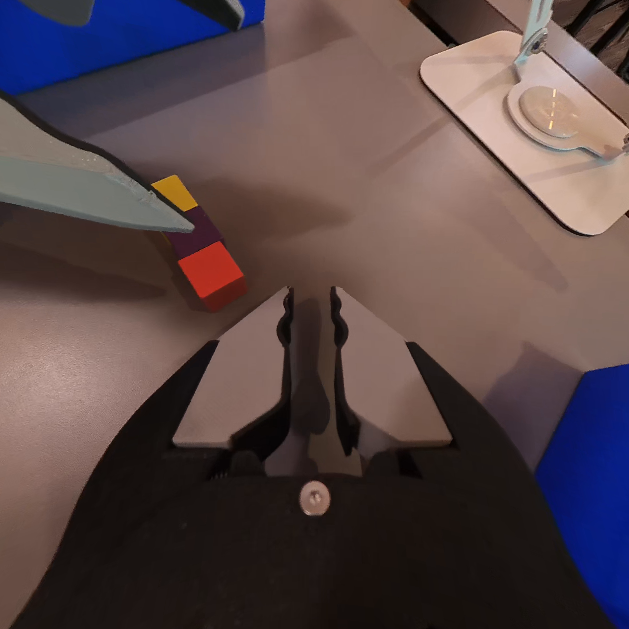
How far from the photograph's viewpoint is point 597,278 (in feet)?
0.704

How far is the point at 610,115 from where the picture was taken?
0.910 feet

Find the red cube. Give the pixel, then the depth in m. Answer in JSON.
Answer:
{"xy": [210, 272], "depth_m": 0.141}

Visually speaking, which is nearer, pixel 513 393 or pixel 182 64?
pixel 513 393

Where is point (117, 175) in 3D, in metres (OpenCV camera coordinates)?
(-0.052, -0.036, 0.070)

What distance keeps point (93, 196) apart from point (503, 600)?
118 mm

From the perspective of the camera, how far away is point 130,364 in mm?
144

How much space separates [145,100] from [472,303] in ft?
0.925

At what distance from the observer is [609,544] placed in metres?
0.106

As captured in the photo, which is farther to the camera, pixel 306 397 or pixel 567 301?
pixel 567 301

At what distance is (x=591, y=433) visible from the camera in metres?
0.148

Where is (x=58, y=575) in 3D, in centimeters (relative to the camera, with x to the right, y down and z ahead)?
(-4.2, 4.3, 4.3)

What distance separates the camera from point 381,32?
0.884 feet

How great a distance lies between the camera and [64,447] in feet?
0.422

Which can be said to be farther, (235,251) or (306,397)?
(235,251)

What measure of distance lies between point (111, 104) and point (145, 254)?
0.413 feet

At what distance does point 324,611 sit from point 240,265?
16.1 cm

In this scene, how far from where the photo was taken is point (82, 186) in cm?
6.9
